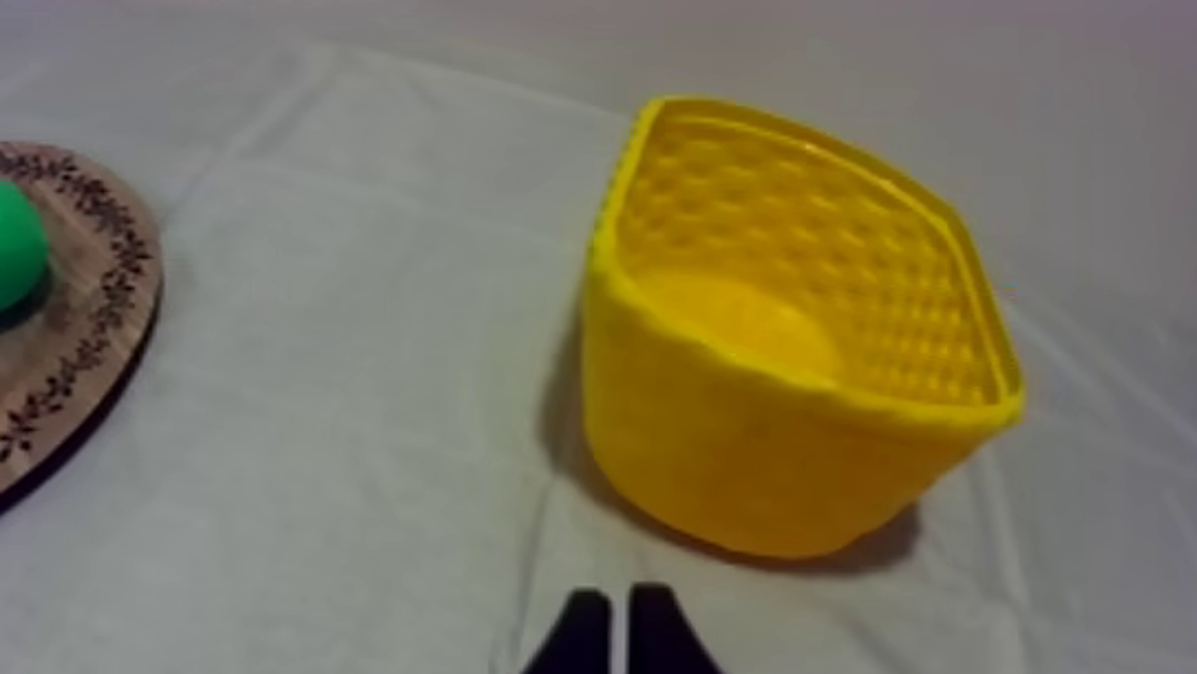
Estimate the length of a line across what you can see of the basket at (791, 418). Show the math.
True size ≈ 15.9 cm
Opposite edges: (589, 274), (1007, 424)
Size in pixels = √((1007 - 589)² + (424 - 274)²) = 444 px
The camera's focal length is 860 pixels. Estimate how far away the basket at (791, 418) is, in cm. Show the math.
Distance = focal length · true size / size in pixels = 860 · 15.9 / 444 = 30.8 cm
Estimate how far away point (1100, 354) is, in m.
0.593
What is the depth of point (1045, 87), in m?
0.587
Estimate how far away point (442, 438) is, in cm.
35.1
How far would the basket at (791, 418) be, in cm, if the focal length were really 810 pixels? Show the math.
Distance = focal length · true size / size in pixels = 810 · 15.9 / 444 = 29.0 cm
